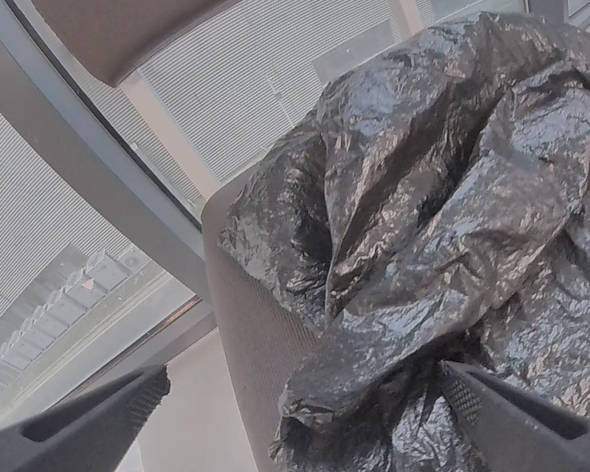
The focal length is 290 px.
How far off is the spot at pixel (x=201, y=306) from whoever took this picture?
About 68.5 cm.
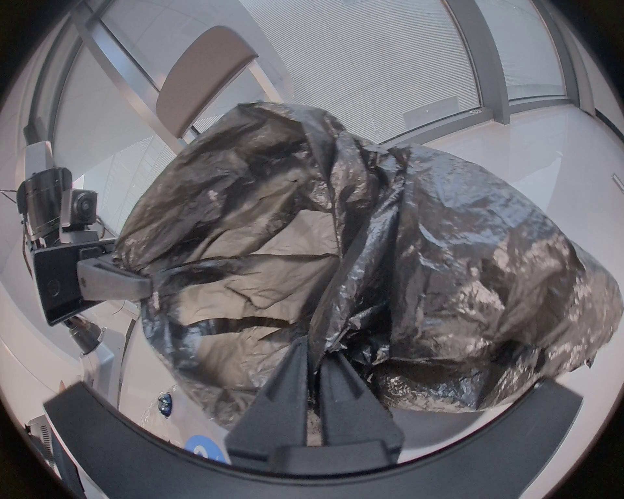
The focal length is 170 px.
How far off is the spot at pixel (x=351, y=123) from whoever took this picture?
About 67.4 cm.
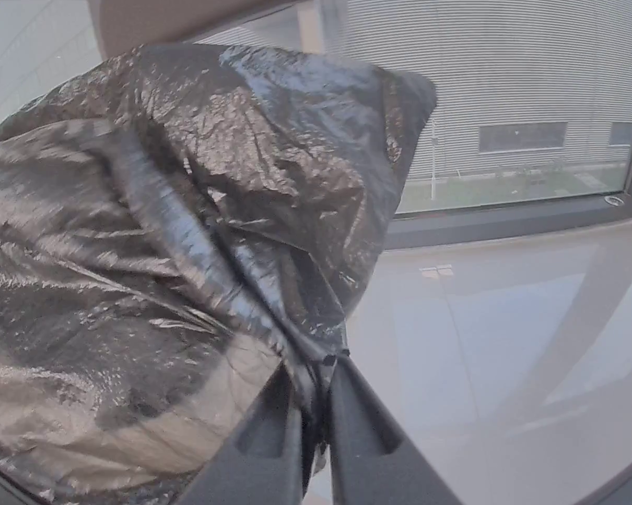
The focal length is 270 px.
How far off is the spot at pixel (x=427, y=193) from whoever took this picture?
About 72.9 cm.
